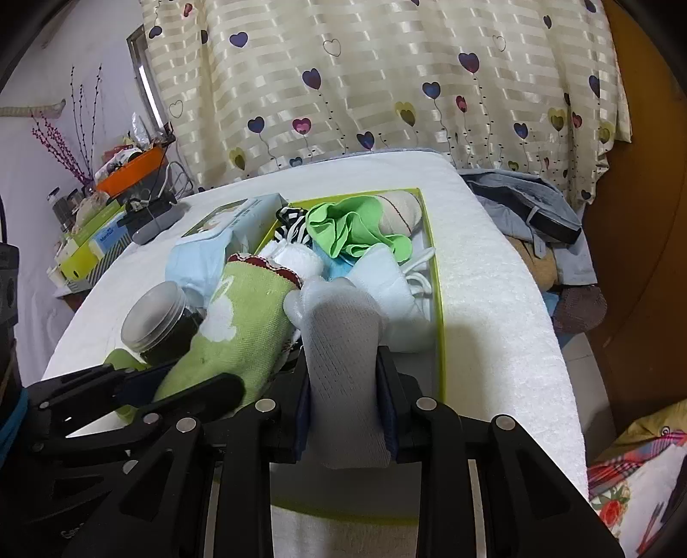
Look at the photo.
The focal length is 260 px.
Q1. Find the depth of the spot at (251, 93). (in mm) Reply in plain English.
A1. From the lens, the spot at (251, 93) is about 524 mm away.

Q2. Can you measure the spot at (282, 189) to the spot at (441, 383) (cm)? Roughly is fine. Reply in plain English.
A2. The Euclidean distance from the spot at (282, 189) to the spot at (441, 383) measures 42 cm.

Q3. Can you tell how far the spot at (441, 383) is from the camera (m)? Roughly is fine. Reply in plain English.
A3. The spot at (441, 383) is at a depth of 0.11 m.

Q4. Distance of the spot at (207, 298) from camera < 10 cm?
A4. no

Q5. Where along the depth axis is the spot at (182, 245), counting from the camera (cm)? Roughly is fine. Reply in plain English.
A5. The spot at (182, 245) lies at roughly 22 cm from the camera.

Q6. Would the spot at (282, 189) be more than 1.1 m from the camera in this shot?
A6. no

